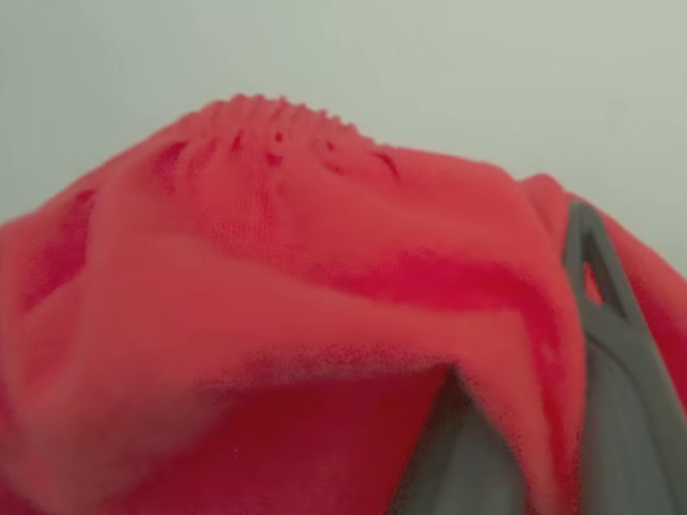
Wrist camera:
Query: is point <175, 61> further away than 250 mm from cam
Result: yep
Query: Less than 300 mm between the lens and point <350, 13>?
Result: nope
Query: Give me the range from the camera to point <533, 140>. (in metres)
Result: Roughly 0.622 m.
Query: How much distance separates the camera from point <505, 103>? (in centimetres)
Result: 60.2 cm from the camera.
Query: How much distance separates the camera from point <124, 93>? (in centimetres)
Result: Depth: 60.9 cm.
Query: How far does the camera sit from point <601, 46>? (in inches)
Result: It's roughly 22.3 in from the lens.
